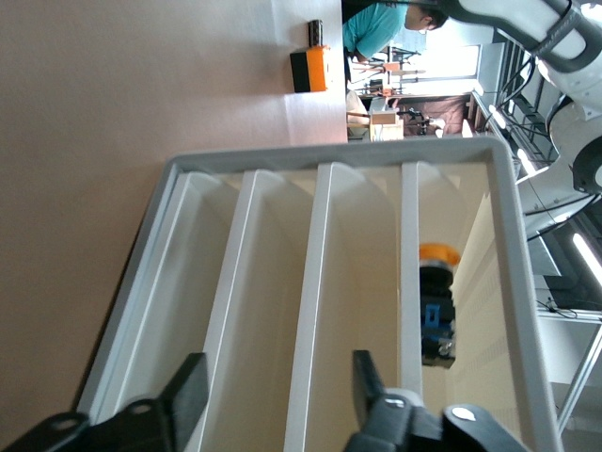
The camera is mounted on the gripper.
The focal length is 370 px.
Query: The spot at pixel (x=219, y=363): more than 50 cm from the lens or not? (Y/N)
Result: N
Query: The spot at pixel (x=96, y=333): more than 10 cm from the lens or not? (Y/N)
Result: Y
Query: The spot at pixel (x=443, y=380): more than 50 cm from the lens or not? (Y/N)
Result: N
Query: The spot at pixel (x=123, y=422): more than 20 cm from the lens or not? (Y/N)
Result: N
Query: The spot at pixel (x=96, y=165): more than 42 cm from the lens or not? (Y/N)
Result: N
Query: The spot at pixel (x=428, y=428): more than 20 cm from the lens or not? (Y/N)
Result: N
